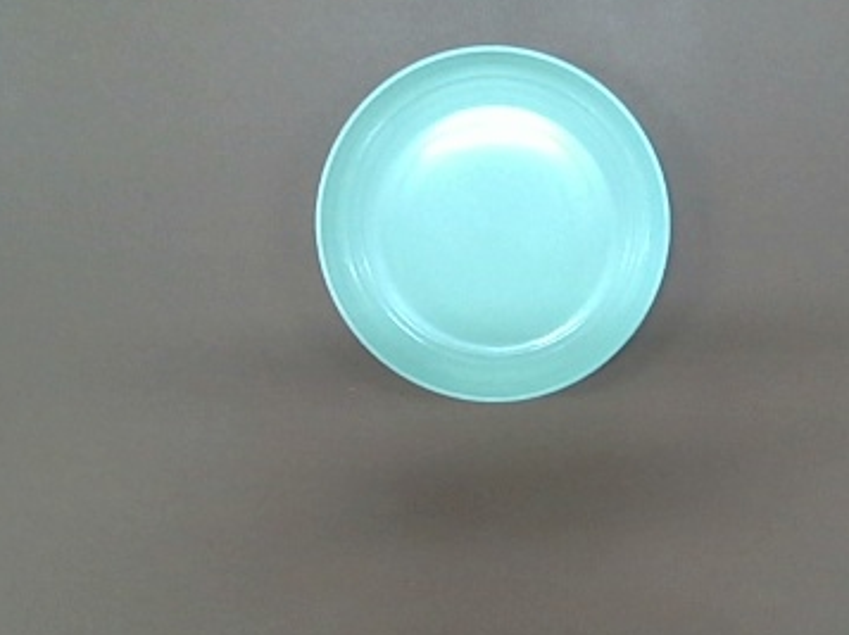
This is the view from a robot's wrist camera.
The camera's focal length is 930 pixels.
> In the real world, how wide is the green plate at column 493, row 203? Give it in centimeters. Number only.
19.5
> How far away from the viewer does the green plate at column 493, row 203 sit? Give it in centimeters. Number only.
53.2
